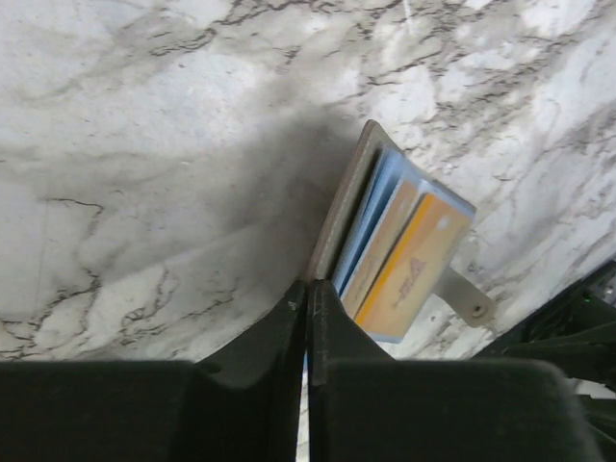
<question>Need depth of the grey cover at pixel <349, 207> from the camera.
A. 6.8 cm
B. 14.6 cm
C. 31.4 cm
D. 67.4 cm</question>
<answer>B. 14.6 cm</answer>
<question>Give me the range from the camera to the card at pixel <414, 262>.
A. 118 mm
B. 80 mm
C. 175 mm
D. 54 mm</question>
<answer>C. 175 mm</answer>
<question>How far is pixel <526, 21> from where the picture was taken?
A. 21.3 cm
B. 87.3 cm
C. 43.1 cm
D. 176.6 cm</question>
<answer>A. 21.3 cm</answer>
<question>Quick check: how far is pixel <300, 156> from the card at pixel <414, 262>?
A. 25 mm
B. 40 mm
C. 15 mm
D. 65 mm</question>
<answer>D. 65 mm</answer>
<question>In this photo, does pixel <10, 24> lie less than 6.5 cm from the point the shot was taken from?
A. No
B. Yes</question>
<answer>A. No</answer>
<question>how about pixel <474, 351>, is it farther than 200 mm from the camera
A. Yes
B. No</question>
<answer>A. Yes</answer>
